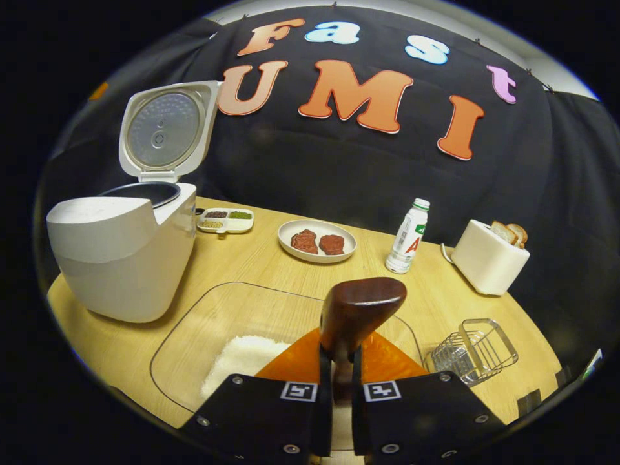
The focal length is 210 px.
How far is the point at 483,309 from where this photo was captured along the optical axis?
1.087 feet

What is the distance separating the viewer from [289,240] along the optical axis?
1.778 ft

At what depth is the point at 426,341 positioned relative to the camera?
261 millimetres

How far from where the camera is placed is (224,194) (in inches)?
34.56

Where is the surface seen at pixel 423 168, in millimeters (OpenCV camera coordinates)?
(408, -273, 644)

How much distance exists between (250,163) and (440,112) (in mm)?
773

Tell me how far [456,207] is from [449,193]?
78 mm

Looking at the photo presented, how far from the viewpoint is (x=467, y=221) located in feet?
2.253

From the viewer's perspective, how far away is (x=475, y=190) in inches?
24.54

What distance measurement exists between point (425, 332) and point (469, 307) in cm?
17.7

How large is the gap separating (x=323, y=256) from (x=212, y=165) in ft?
2.389

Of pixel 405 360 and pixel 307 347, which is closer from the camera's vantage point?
pixel 405 360

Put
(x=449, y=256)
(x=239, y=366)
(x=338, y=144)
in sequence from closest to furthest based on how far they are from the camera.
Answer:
(x=239, y=366), (x=449, y=256), (x=338, y=144)

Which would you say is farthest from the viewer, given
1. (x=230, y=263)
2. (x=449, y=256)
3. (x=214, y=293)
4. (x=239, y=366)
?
(x=449, y=256)

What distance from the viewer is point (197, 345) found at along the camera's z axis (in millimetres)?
216

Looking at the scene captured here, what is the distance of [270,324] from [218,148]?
83.0 cm

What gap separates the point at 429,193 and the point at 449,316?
543 millimetres

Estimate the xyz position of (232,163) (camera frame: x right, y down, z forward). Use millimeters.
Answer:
(-339, -331, 798)

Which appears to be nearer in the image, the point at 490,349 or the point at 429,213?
the point at 490,349

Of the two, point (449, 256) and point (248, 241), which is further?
point (449, 256)

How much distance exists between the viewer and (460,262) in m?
0.494

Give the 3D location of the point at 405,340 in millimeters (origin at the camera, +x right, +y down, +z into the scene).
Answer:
(149, 200, 270)

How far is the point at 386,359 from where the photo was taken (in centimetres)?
8.6
